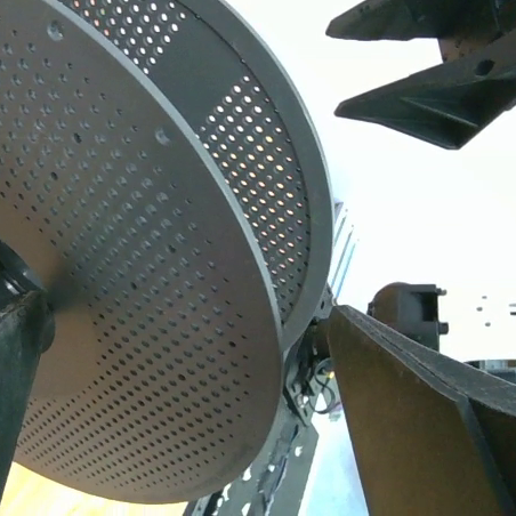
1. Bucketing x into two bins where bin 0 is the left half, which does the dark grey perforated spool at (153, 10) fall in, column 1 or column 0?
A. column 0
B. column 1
A
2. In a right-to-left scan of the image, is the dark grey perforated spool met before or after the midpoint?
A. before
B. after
B
